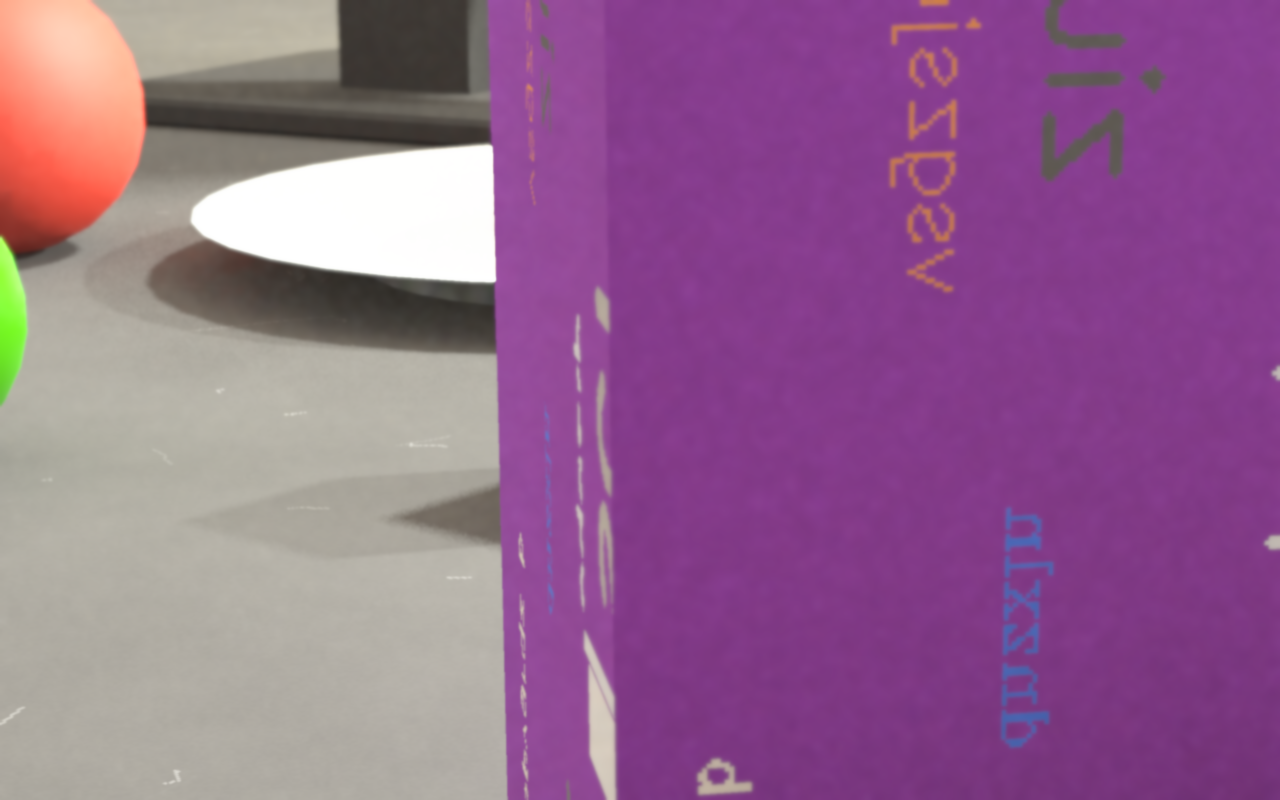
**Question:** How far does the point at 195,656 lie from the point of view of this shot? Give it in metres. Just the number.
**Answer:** 0.384

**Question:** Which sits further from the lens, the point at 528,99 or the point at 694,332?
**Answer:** point at 528,99

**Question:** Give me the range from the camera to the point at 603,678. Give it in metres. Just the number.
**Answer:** 0.233

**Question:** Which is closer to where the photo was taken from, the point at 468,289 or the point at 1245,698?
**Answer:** point at 1245,698

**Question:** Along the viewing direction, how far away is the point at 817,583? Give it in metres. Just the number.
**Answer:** 0.227

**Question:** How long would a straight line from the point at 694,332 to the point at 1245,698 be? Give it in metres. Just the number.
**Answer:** 0.061

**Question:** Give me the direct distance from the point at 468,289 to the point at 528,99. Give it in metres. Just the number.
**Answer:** 0.350

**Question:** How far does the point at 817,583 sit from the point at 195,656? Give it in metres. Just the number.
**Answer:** 0.177

